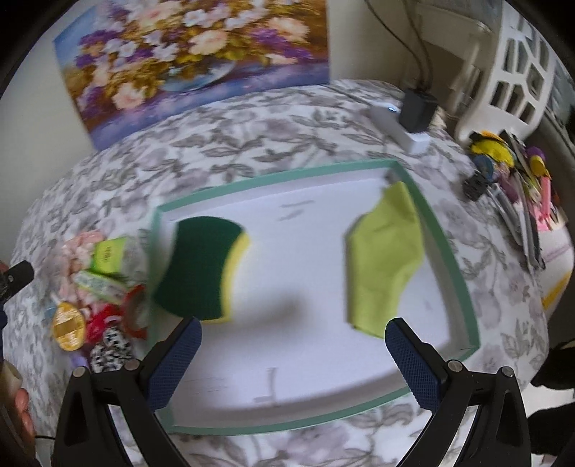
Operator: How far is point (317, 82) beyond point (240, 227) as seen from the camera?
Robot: 18.2 cm
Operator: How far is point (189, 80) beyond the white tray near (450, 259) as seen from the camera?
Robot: 13.3 cm
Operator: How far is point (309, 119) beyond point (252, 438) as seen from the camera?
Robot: 17.3 cm
